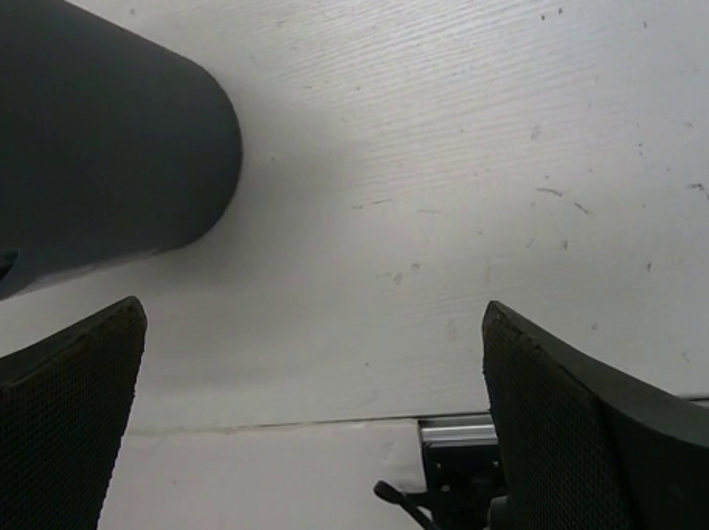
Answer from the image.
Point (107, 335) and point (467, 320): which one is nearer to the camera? Point (107, 335).
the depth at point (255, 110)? Approximately 18 inches.
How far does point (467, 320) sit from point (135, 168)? Approximately 9 inches.
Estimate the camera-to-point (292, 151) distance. Approximately 18 inches.
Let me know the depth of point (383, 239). Approximately 17 inches.
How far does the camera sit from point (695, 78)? Approximately 14 inches.
